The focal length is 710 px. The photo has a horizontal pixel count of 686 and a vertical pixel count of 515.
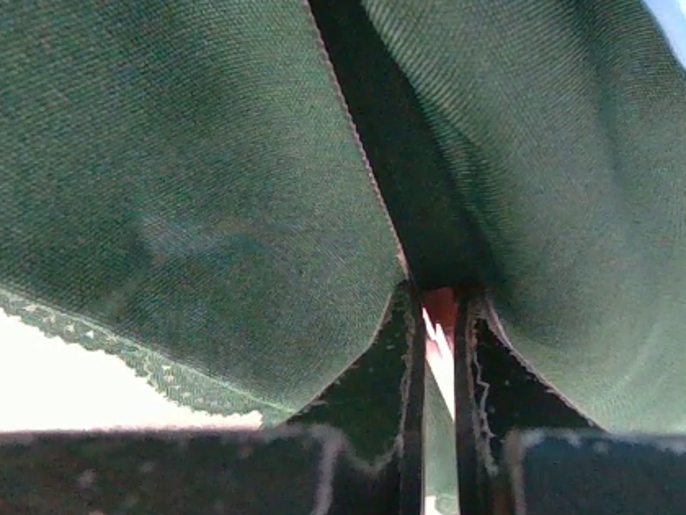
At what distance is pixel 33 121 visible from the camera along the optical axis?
94 mm

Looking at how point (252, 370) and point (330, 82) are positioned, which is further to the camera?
point (252, 370)

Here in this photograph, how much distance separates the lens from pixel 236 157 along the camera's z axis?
0.356 feet

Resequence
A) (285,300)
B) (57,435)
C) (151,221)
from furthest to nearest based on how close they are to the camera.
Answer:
(285,300)
(151,221)
(57,435)

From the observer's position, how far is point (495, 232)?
124mm

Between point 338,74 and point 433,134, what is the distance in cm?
1.7

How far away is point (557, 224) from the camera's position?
125mm

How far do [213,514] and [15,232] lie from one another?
84 mm

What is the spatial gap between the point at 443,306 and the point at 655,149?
4.8 centimetres

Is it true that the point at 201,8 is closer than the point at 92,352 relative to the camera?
Yes

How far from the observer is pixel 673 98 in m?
0.109

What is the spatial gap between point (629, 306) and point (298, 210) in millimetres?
85

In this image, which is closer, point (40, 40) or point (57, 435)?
point (57, 435)

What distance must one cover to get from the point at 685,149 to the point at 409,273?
2.23 inches

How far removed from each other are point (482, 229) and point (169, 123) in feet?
0.182

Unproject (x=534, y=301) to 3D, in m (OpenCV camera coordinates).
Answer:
(0.040, 0.009, 0.144)

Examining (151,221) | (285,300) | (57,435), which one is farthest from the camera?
(285,300)

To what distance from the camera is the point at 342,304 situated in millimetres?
142

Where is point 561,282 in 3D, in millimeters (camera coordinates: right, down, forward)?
(45, 5, 140)

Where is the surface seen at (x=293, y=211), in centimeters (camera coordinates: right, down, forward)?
(-0.8, -0.8, 12.0)

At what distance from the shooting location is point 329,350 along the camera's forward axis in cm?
15.3

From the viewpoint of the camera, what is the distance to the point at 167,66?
0.304 ft

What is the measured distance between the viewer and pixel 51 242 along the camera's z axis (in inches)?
4.35
